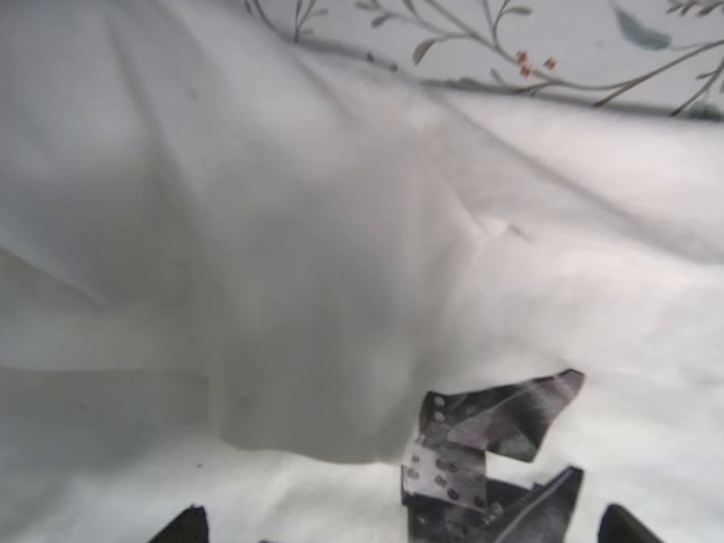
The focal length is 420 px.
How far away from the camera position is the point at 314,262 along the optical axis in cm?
14.0

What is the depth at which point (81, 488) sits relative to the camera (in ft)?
0.427

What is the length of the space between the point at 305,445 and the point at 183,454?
37 millimetres

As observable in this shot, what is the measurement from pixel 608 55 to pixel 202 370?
17.7cm

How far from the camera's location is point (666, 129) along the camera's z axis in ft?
0.491

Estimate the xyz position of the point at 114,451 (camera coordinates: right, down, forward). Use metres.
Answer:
(-0.074, 0.051, 0.132)

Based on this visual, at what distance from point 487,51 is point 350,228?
0.078 meters

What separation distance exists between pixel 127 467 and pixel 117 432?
1.0 cm

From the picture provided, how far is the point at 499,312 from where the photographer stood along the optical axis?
140mm

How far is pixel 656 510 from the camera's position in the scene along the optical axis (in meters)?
0.133

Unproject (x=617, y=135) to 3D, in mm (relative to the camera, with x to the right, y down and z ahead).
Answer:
(95, -47, 149)

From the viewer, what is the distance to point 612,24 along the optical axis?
0.153 metres

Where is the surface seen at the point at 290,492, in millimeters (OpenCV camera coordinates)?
(-22, 66, 132)

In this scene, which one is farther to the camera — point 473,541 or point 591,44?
point 591,44

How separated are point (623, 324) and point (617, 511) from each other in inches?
2.99

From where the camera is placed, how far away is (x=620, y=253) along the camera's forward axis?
0.471 ft

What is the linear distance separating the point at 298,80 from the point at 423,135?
0.044 metres

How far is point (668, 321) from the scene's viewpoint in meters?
0.141

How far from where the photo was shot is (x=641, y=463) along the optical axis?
5.30 inches
